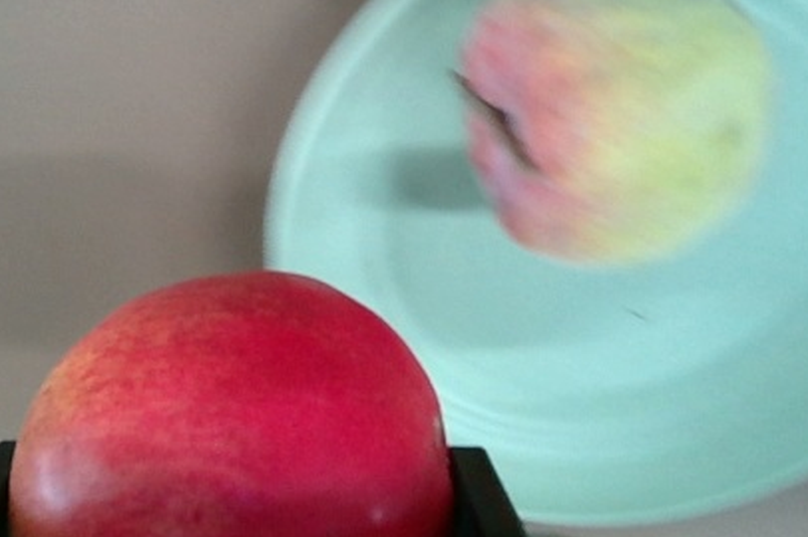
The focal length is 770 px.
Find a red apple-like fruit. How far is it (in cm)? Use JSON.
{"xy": [235, 490], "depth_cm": 11.4}
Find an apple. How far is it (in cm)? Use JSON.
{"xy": [615, 76], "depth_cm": 16.6}
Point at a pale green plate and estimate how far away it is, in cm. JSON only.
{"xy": [689, 384], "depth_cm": 27.3}
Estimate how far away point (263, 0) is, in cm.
22.5
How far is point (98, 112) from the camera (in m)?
0.240
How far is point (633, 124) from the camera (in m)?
0.168
